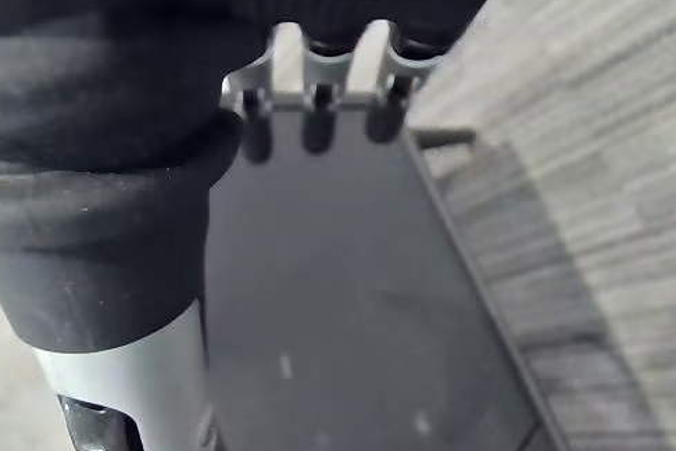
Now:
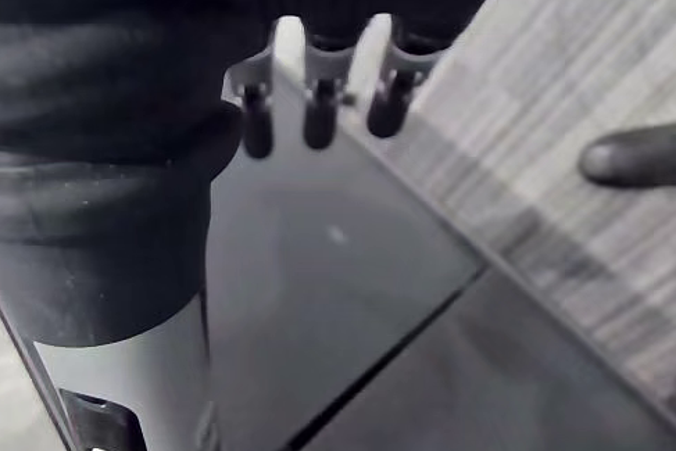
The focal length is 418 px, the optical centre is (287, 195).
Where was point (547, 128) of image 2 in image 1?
[658, 262]
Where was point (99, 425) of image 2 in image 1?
on the gripper
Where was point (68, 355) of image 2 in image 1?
on the gripper
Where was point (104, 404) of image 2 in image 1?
on the gripper
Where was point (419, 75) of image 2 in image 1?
on the gripper
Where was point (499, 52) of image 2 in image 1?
[649, 167]
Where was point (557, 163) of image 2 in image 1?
[650, 295]
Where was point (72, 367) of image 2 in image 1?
on the gripper
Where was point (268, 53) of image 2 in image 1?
on the gripper
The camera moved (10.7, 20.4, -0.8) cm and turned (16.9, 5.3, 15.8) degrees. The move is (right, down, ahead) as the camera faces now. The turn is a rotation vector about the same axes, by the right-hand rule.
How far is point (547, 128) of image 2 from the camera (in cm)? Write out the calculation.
In image 1: (658, 262)
Lens distortion: small
With the camera's turn undone = (658, 262) rotated by (-16.9, -5.3, -15.8) degrees = (632, 285)
Disparity in y = 285 - 128 = 157 px
Pixels from centre = 285 - 195 = 90 px
Depth = (focal length * move down - pixels from centre * move ahead) / disparity = (418 * 20.4 - 90 * (-0.8)) / 157 = (8527.2 - (-72)) / 157 = 8599.2 / 157 = 54.8 cm
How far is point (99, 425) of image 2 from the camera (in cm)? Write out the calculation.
In image 1: it moves with the camera, so can't triangulate
Depth by eye ~ 7.4 cm
